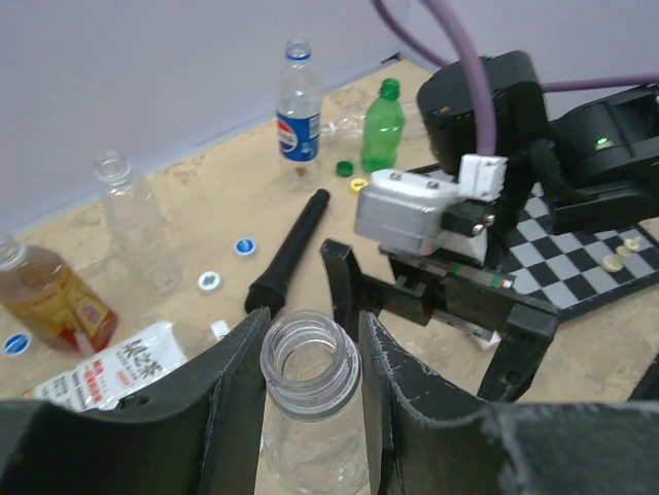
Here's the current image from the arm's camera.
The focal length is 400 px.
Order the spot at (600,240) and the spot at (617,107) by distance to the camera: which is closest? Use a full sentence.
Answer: The nearer to the camera, of the spot at (600,240) and the spot at (617,107), is the spot at (617,107).
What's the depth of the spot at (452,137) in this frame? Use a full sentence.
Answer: Measured from the camera, the spot at (452,137) is 23 centimetres away.
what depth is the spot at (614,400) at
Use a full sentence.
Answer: The spot at (614,400) has a depth from the camera of 48 centimetres.
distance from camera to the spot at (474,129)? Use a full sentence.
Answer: In camera coordinates, the spot at (474,129) has a depth of 23 centimetres.
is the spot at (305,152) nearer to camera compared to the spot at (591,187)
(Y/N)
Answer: N
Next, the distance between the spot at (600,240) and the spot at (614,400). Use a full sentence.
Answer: The vector from the spot at (600,240) to the spot at (614,400) has a length of 24 centimetres.
